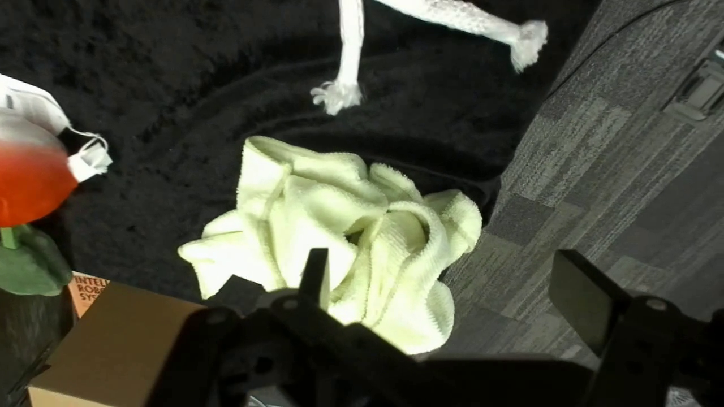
How big is the depth gap between the floor at (593,197) and the crumpled pale green cloth at (340,226)? Measure in cm. Number only. -> 107.3
please estimate depth for the spot at pixel (176,101)
Measure in cm. Number only. -> 28.7
I'd like the distance from the camera to the spot at pixel (484,319). Measure in cm. Number only. -> 172.5
Ranking the spot at pixel (134,282) and the spot at pixel (474,338) by distance from the camera, which comes out farther? -> spot at pixel (474,338)
Give the 3D distance separating the floor at (593,197) and the crumpled pale green cloth at (340,226). Measure in cm. Number only. -> 131.4
Has the spot at pixel (641,180) got more than 100 cm of space between it and the camera? -> Yes
